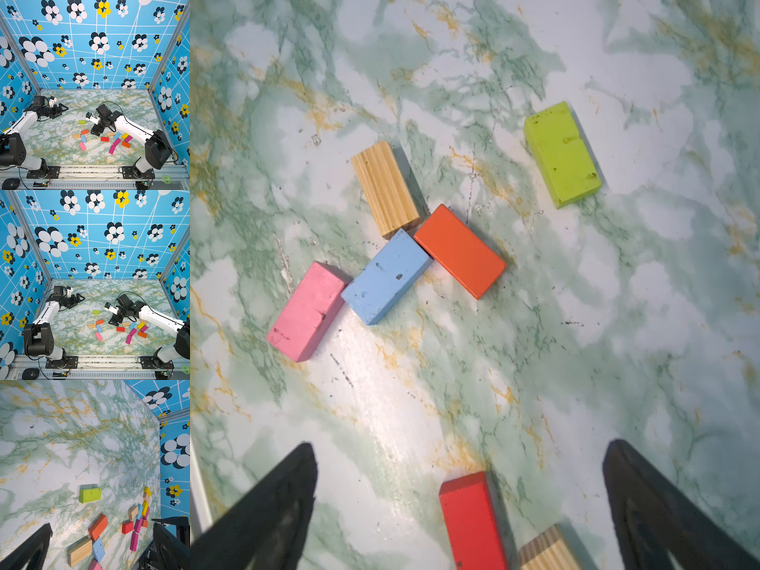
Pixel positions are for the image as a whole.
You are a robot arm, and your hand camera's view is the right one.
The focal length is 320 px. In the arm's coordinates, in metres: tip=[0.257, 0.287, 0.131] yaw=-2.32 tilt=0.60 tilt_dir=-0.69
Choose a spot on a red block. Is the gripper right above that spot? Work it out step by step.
Red block: at (472, 523)
Spot straight below the gripper: (460, 385)
Error right in the image ≈ 0.008 m
Error up in the image ≈ -0.075 m
Image right, in the arm's axes = (cos(yaw), sin(yaw)) = (cos(-2.32), sin(-2.32)) = (-0.681, -0.732)
Image up, in the arm's axes = (-sin(yaw), cos(yaw)) = (0.732, -0.681)
Move = error right × image right + error up × image up = 0.008 × (-0.681, -0.732) + (-0.075) × (0.732, -0.681) = (-0.060, 0.045) m
Goal = tip + move = (0.257, 0.287) + (-0.060, 0.045) = (0.197, 0.332) m
Length of the move = √((-0.060)² + 0.045²) = 0.075 m
Lined up (within 0.02 m)? 0.075 ≥ 0.02, so no
